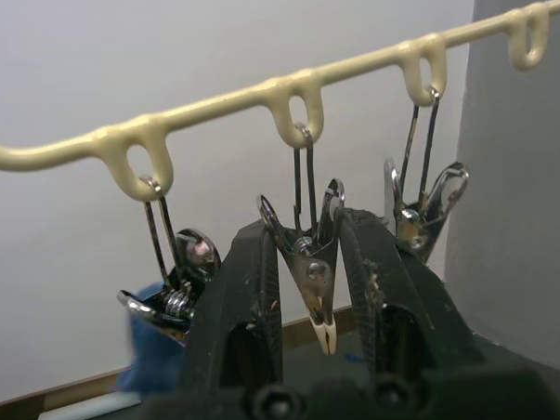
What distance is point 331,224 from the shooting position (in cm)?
10.4

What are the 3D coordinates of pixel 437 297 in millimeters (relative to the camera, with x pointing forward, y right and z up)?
(67, 29, -16)

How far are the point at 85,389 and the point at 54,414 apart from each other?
0.265 ft

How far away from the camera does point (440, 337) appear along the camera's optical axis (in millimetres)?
61

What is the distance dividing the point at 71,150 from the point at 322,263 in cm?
8.2

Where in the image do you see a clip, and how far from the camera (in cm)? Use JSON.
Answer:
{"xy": [315, 280], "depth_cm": 10.9}

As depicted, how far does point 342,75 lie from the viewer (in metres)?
0.132

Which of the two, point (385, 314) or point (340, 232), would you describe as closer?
point (385, 314)

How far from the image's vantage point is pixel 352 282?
0.078 meters

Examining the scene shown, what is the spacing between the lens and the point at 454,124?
790 millimetres

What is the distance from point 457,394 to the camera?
0.047m

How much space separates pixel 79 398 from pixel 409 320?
1008 millimetres

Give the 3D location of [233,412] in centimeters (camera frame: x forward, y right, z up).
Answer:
(5.1, -0.7, -2.8)

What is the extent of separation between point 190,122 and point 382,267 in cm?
7.8

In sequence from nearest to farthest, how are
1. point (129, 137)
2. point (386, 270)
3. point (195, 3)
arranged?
point (386, 270)
point (129, 137)
point (195, 3)

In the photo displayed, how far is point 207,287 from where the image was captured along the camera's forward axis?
77 millimetres

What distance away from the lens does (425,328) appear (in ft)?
0.204

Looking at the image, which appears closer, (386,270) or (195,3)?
(386,270)
